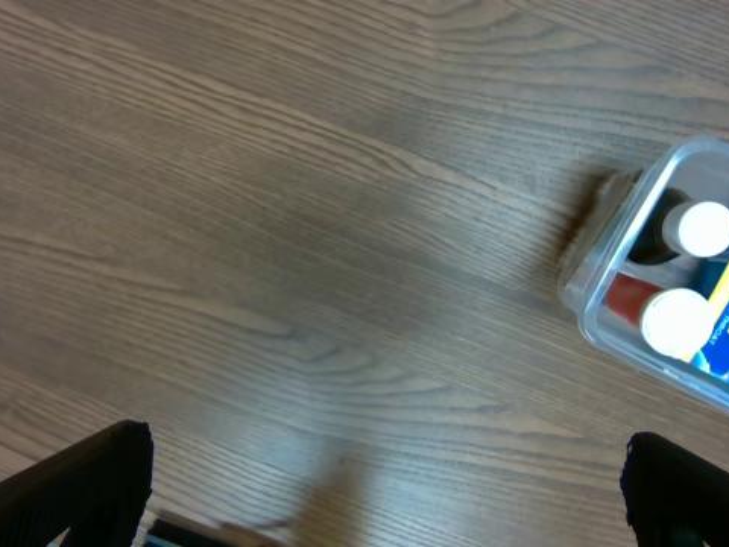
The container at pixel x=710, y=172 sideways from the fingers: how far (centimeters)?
Should be 19.3 centimeters to the right.

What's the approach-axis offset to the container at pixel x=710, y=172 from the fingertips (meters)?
I'd say 0.219 meters.

